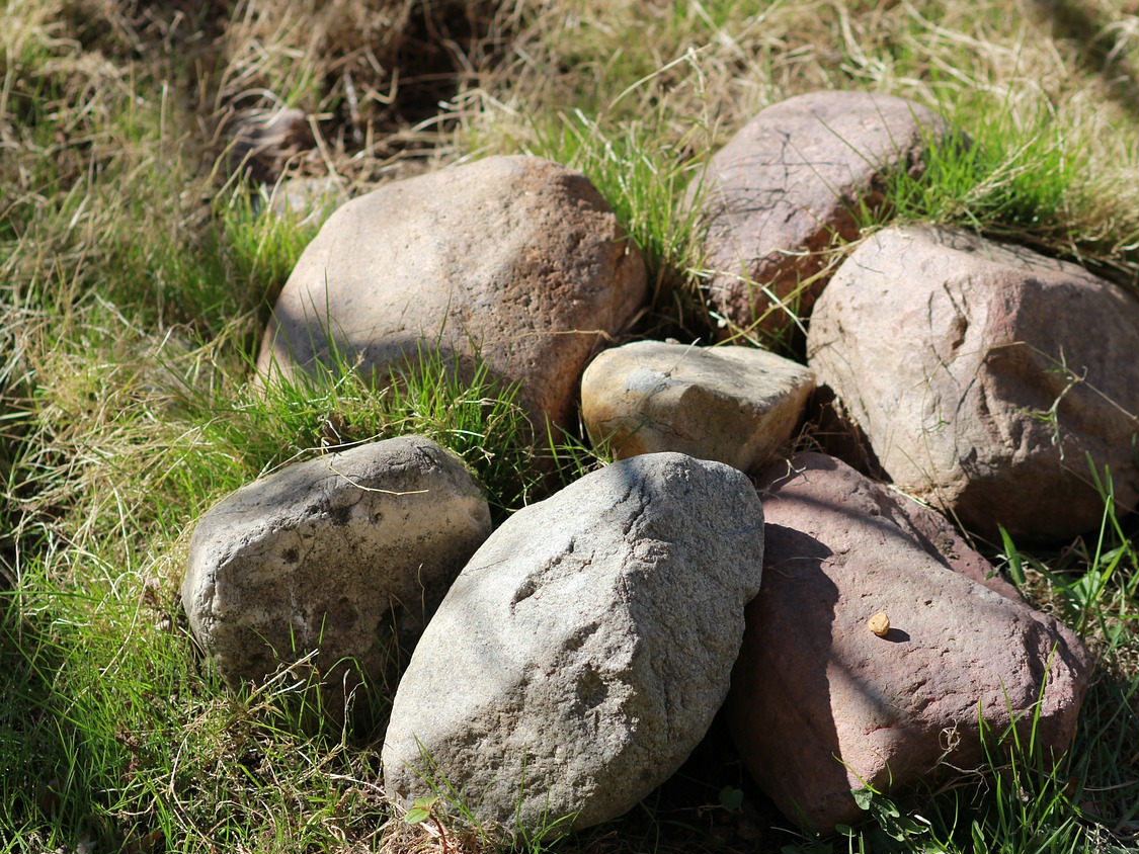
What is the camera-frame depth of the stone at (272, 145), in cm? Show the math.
Opposite edges: (230, 144), (314, 144)
Real size across the line of sight ~ 31.8 cm
Size in pixels = 314 - 230 = 84 px
Focal length ~ 1100 px
Distance = focal length * real size / size in pixels = 1100 * 31.8 / 84 = 416.4 cm
